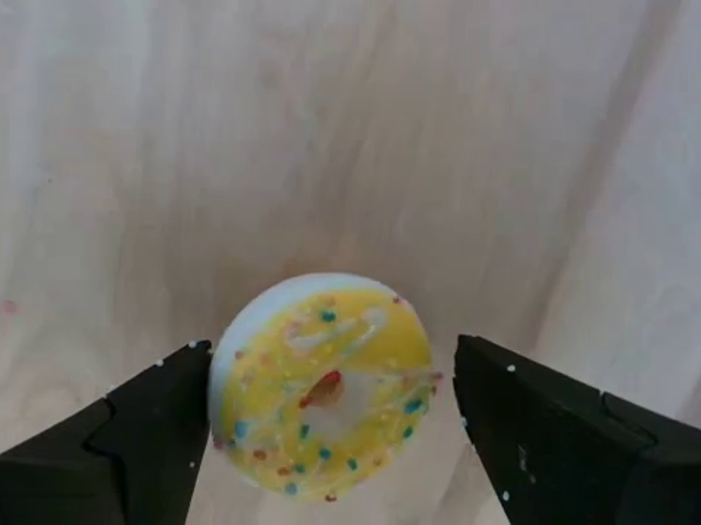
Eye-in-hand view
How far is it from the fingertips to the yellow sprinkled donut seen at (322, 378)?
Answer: ~0.8 inches
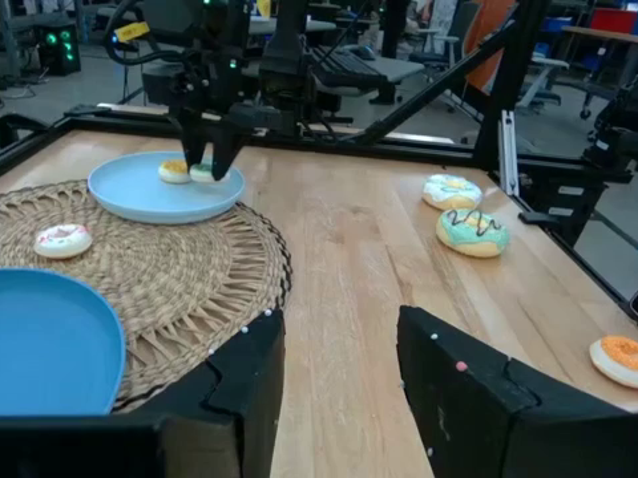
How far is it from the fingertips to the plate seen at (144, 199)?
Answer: ~17.6 inches
